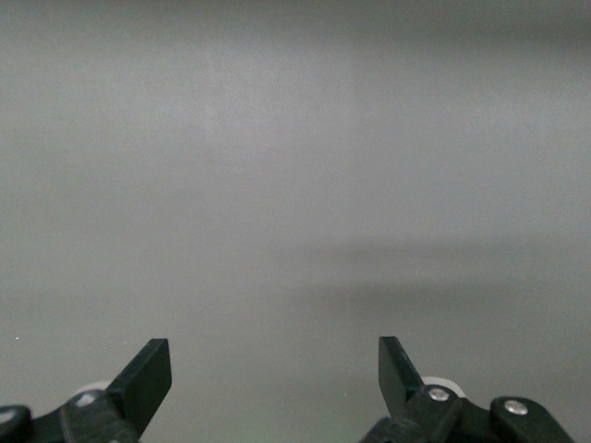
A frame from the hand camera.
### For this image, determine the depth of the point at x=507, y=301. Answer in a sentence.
It's roughly 58.2 centimeters from the lens.

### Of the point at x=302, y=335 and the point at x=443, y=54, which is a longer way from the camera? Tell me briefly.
Probably the point at x=302, y=335.

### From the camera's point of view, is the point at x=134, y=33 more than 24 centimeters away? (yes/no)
yes

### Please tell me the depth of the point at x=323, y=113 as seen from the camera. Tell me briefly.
Estimated at 53.3 centimeters.

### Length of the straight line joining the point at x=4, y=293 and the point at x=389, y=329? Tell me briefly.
Close to 64.6 centimeters.

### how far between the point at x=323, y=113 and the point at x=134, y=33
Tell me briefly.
30.0 centimeters

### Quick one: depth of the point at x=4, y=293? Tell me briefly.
Looks like 59.4 centimeters.

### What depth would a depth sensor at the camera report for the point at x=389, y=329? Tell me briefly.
Somewhere near 59.4 centimeters.

